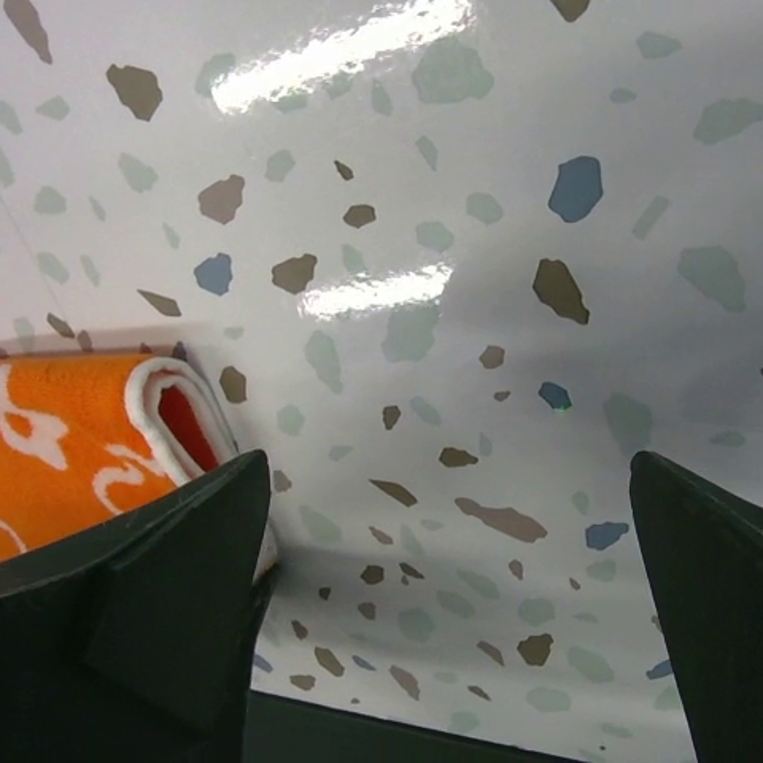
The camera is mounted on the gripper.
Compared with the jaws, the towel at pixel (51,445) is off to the left.
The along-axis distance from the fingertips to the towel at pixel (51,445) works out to 6cm.
